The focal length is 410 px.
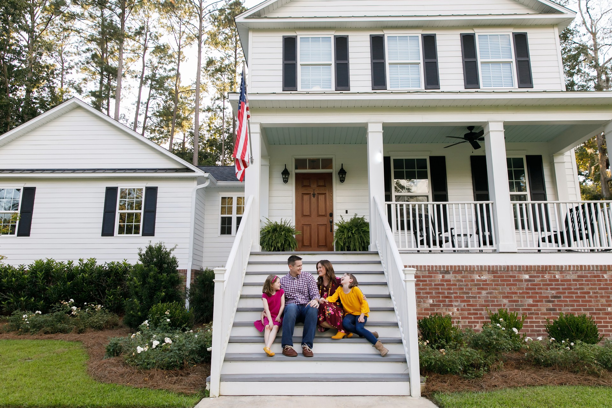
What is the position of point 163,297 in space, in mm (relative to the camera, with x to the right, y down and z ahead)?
(-2783, 1827, 7969)

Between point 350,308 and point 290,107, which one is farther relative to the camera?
point 290,107

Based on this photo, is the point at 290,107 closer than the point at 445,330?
No

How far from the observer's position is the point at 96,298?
30.5 feet

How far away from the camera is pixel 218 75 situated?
24.4 m

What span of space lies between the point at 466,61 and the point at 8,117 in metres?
18.8

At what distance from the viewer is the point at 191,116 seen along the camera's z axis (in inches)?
1047

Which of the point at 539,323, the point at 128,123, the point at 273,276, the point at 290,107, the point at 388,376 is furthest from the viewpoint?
the point at 128,123

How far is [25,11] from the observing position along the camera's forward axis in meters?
20.3

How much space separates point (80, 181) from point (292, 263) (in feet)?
26.3

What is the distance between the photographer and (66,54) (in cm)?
2364

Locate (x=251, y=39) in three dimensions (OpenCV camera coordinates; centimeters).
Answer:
(-123, -373, 927)

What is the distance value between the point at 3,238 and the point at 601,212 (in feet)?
44.4

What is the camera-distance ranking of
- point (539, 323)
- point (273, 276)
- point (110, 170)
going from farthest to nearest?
point (110, 170) > point (539, 323) > point (273, 276)

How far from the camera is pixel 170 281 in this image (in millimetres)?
8312

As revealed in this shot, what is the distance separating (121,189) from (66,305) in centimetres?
337

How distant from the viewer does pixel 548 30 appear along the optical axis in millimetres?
9172

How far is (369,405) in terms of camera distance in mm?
4066

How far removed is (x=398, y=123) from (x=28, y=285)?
8.86m

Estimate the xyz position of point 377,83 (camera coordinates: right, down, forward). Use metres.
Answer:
(1.56, -2.64, 8.96)

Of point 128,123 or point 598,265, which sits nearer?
point 598,265

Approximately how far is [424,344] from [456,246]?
2559 millimetres

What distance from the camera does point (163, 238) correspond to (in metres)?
10.6
